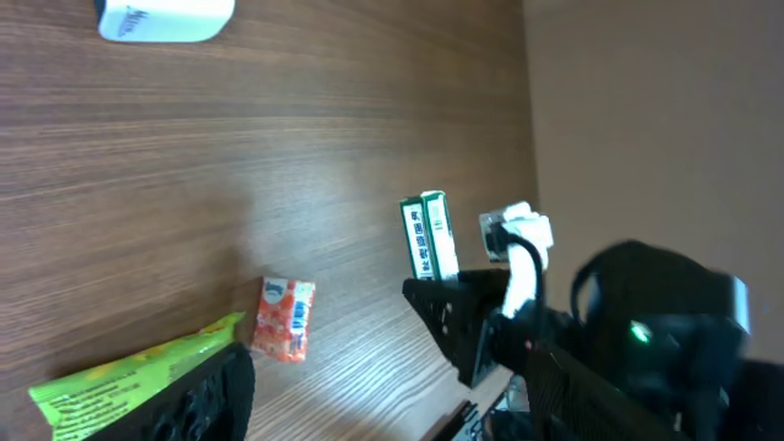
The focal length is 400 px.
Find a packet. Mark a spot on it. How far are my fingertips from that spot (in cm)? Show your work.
Where the fingertips would meet: pixel (388, 362), depth ≈ 9.5 cm
Packet: pixel (287, 294), depth ≈ 36.1 cm
Forward = object depth − fingertip depth = 36.1 − 9.5 = 26.6 cm
Right of the fingertips ≈ -9.5 cm
Down from the fingertips ≈ 3.2 cm
Distance = √(forward² + right² + down²) = √(26.6² + (-9.5)² + 3.2²) = 28.4 cm
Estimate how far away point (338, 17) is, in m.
0.461
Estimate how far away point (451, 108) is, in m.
0.643
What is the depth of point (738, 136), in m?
0.687
